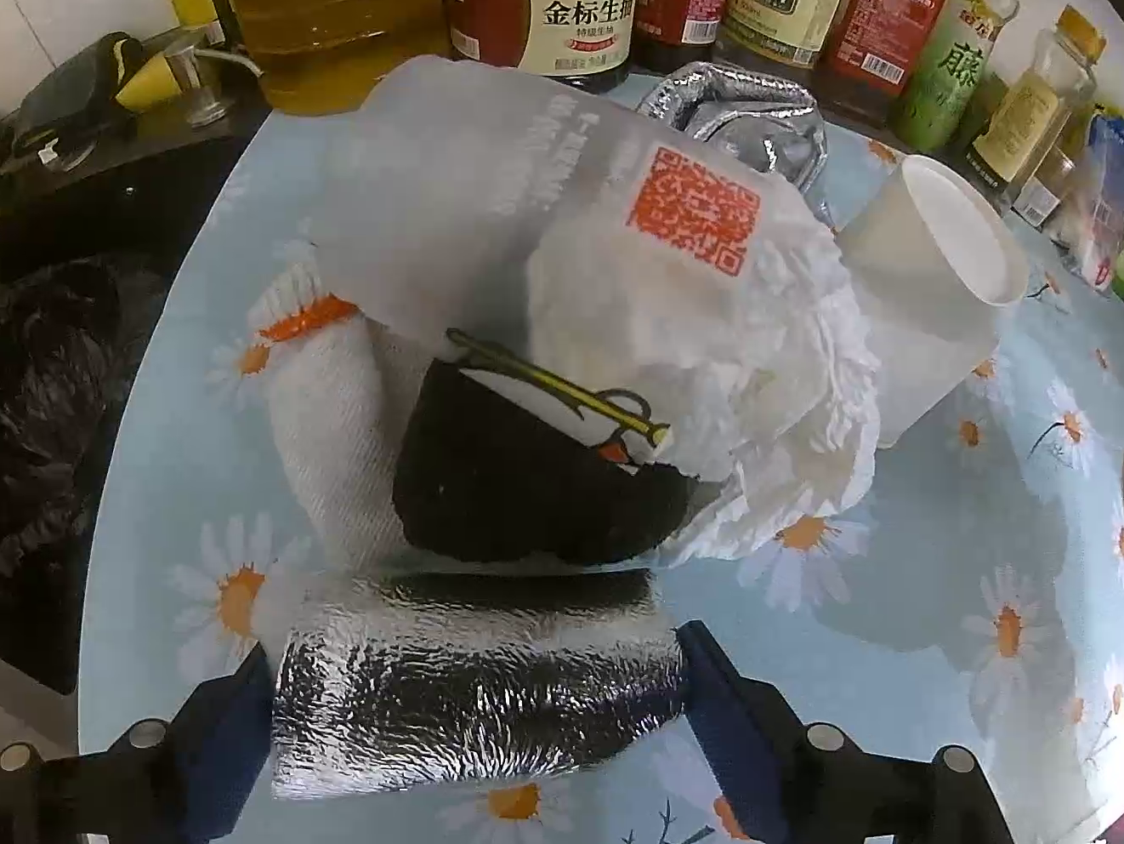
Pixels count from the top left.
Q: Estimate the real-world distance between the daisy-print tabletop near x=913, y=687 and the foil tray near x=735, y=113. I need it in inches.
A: 8
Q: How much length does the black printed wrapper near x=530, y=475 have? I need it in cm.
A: 7
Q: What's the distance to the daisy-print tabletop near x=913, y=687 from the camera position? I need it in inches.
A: 5
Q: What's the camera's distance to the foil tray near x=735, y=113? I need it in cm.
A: 12
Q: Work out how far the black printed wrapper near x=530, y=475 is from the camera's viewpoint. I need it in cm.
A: 11
